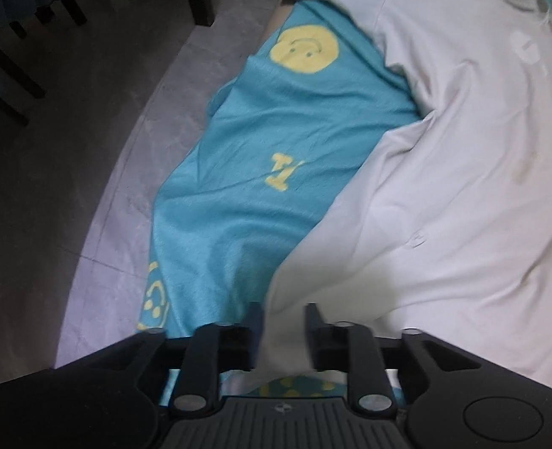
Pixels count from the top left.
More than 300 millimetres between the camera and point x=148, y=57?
Yes.
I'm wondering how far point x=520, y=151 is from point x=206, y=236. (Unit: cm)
37.5 centimetres.
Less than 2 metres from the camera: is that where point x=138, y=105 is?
Yes.
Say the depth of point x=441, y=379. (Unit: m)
0.062 metres.
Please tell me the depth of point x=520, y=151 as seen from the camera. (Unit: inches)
11.6 inches.
